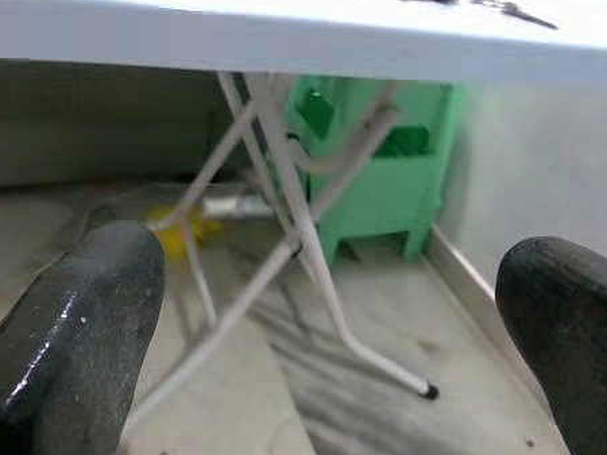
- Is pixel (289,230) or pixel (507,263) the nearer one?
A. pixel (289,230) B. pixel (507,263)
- B
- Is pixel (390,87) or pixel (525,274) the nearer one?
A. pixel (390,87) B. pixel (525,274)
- B
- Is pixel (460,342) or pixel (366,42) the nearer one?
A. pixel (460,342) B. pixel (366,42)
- B
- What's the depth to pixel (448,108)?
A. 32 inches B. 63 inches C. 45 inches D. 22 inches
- C
